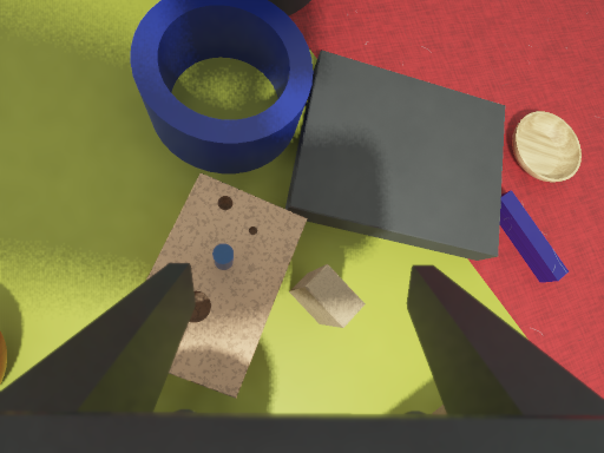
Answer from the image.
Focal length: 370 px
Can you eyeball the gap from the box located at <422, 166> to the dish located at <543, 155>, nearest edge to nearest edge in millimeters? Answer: 19
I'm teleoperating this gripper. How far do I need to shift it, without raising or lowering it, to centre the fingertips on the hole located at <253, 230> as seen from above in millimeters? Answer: 38
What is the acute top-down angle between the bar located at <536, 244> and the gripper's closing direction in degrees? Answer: 56
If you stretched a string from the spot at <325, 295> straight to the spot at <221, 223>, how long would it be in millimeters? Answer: 71
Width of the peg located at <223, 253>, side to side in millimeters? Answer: 10
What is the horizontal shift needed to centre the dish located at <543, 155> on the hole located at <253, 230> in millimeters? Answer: 248
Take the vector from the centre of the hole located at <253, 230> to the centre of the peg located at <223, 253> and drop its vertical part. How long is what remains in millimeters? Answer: 24
